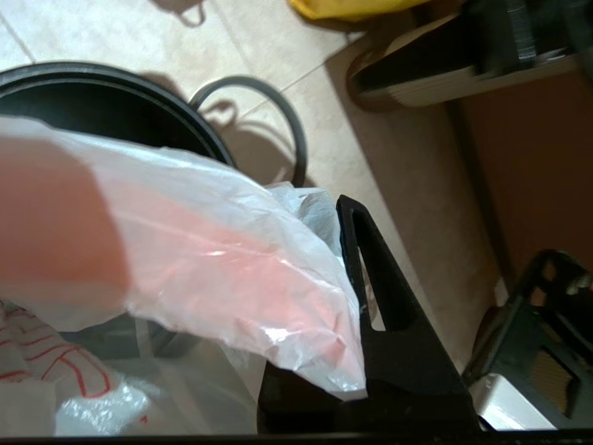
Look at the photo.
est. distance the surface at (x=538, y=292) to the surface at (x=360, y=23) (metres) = 0.680
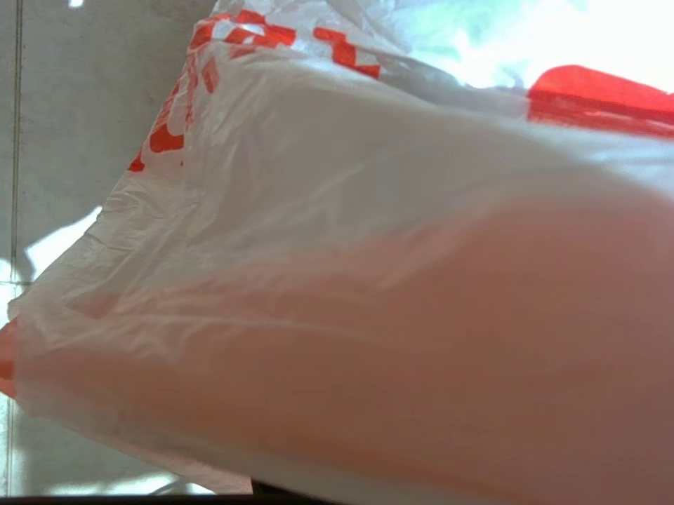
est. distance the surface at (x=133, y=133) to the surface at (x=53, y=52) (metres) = 0.064
